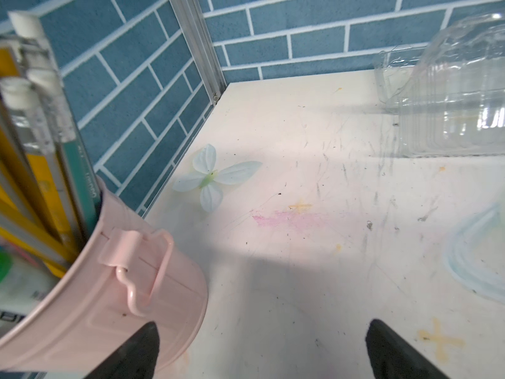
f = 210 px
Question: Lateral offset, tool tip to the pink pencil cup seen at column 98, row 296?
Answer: left 0.073 metres

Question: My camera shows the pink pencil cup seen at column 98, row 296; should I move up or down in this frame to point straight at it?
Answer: up

